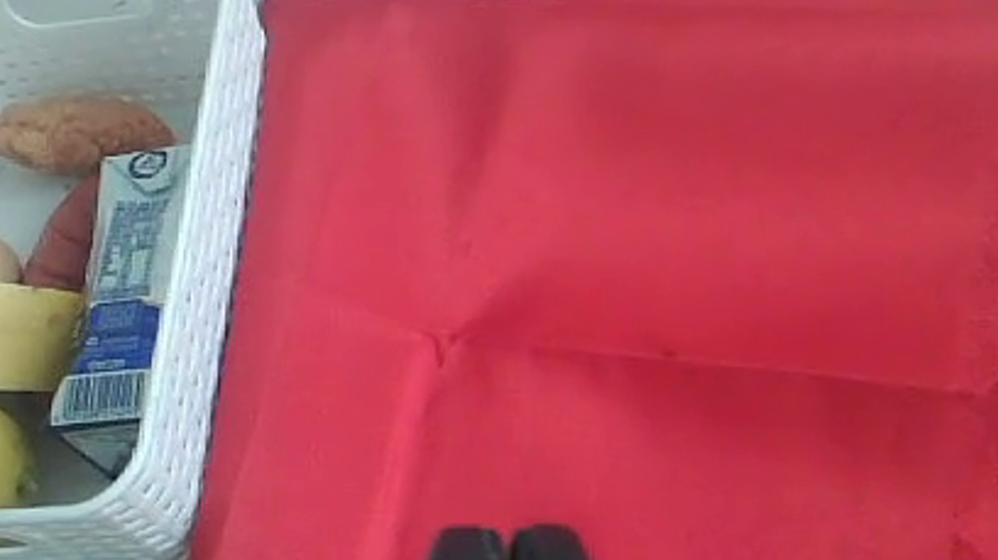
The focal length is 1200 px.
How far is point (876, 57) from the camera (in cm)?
40.0
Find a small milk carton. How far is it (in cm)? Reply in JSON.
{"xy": [99, 402], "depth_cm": 35.6}
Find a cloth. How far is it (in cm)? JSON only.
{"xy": [793, 272], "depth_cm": 36.9}
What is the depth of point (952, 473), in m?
0.337
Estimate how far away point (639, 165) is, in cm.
39.8
